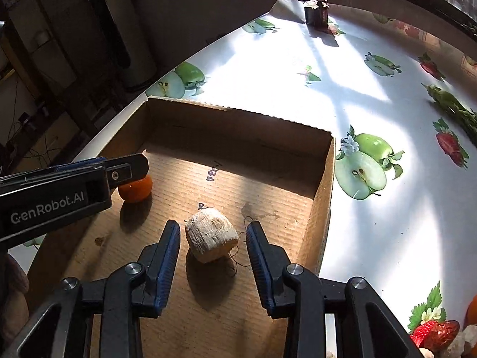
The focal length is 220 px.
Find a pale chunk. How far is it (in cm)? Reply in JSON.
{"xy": [211, 237], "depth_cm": 13.4}
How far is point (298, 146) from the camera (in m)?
0.190
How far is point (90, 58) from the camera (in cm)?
142.0
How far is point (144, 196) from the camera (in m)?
0.191
